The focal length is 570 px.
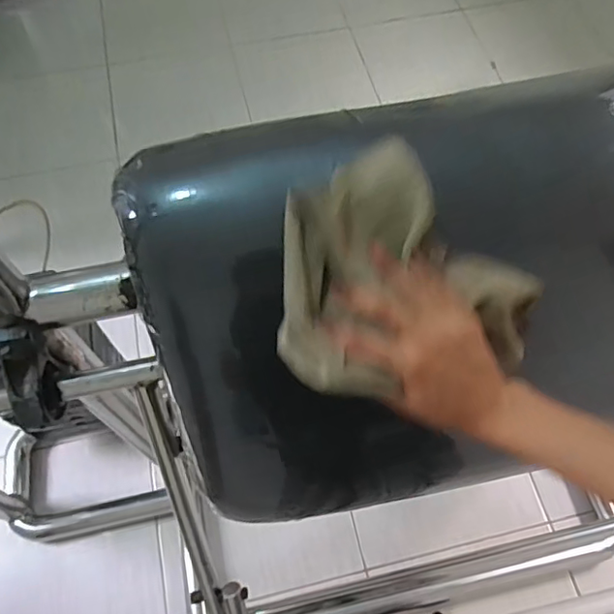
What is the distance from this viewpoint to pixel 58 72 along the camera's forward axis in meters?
1.85

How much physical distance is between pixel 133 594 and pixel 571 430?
1013 mm

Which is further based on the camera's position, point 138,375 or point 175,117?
point 175,117

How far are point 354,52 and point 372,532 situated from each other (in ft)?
4.46

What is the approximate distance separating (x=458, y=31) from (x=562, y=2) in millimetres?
485

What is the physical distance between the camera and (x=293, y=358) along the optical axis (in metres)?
0.40

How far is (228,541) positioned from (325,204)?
0.94 meters

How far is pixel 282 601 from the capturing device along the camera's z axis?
3.530 ft

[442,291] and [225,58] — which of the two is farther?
[225,58]

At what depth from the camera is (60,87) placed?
182.7 cm

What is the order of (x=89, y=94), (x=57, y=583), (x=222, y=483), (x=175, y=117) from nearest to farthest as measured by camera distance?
(x=222, y=483) → (x=57, y=583) → (x=175, y=117) → (x=89, y=94)

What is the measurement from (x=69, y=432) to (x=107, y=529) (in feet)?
0.71

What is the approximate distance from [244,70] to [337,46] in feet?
0.96

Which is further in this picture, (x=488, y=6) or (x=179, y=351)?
(x=488, y=6)

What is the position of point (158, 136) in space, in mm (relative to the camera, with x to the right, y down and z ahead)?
(-427, -491, 1625)

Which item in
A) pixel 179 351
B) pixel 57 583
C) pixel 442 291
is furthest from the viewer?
pixel 57 583

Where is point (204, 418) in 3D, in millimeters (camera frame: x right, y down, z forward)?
(-87, 96, 484)

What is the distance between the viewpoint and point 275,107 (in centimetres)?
166.4

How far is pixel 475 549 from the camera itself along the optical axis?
3.669ft

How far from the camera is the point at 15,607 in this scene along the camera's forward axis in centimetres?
108.1

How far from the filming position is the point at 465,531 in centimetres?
112.7

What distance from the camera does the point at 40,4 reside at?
181.0 centimetres

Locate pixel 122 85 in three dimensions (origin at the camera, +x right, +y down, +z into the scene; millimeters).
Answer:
(-538, -645, 1651)
